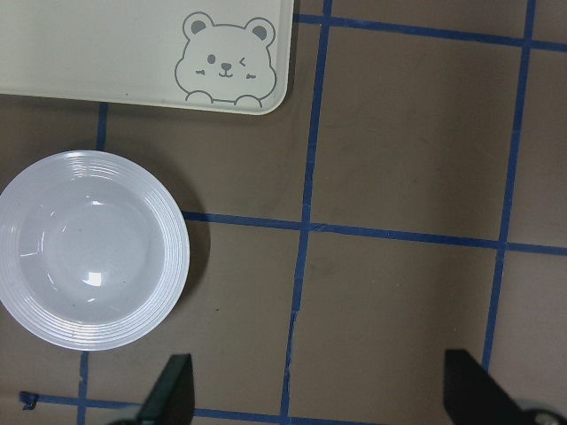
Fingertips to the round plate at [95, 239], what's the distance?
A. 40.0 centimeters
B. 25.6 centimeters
A

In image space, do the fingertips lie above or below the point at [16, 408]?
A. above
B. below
A

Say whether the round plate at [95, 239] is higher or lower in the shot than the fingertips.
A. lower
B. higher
B

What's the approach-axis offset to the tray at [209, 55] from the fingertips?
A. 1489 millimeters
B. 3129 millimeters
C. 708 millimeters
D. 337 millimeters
D

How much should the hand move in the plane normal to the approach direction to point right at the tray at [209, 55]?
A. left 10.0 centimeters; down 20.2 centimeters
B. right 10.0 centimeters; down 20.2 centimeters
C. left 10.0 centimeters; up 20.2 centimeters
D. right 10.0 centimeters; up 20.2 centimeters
C

